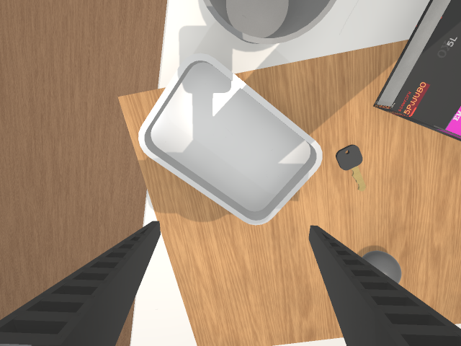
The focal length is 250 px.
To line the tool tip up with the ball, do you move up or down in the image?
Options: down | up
down
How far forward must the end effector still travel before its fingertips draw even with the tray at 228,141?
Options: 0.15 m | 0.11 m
0.11 m
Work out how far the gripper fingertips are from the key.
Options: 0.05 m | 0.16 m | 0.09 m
0.16 m
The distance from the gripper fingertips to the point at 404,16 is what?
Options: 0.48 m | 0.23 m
0.23 m
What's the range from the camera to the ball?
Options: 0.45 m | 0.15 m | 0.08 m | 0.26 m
0.26 m
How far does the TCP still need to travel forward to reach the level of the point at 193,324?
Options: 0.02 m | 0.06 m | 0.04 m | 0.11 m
0.11 m
